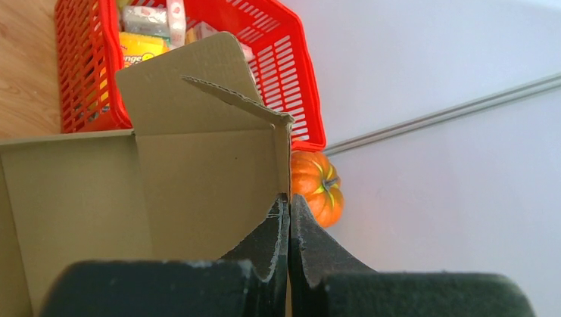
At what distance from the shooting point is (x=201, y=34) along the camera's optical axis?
2.135 ft

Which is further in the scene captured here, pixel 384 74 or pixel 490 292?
pixel 384 74

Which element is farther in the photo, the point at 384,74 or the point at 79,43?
the point at 384,74

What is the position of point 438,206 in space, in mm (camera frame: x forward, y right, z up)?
(850, 421, -127)

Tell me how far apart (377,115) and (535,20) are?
0.440m

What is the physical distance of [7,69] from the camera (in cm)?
48.7

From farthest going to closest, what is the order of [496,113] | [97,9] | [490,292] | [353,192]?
[353,192] > [496,113] > [97,9] > [490,292]

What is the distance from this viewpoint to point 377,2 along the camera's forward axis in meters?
0.696

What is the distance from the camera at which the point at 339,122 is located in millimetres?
1057

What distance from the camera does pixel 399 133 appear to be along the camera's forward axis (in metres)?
1.020

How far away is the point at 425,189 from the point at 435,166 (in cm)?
7.3

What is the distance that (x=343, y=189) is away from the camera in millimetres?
1065

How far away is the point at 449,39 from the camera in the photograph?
2.463 feet

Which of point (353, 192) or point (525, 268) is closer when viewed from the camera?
point (525, 268)

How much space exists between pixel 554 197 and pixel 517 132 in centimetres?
18.9

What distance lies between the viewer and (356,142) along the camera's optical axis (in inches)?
43.40

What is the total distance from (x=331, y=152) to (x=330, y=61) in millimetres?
395

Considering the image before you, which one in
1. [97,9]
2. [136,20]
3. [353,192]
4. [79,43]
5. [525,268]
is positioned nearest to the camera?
[97,9]

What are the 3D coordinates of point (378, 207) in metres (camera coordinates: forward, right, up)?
(0.958, 0.293, -0.146)

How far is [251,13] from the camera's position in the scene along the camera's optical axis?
2.252 ft

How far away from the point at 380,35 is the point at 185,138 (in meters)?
0.695

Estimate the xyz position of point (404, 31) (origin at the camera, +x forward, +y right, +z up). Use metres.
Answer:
(0.747, 0.288, 0.294)

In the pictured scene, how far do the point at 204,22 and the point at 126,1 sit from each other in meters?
0.163
